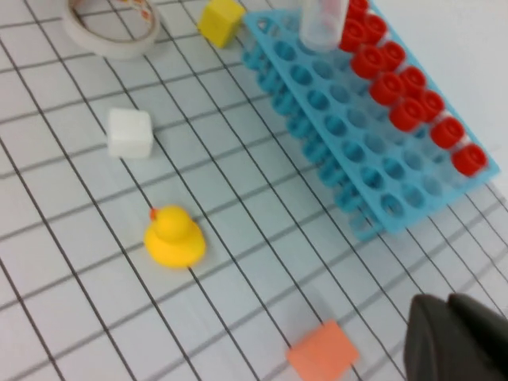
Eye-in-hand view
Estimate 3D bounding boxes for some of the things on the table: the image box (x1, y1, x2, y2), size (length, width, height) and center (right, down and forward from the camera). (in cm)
1. yellow rubber duck: [144, 206, 206, 268], [5.0, 3.3, 4.3], [-6.1, 4.0, 37.7] cm
2. white cube: [108, 108, 154, 158], [3.6, 3.4, 2.7], [-10.9, -4.8, 41.6] cm

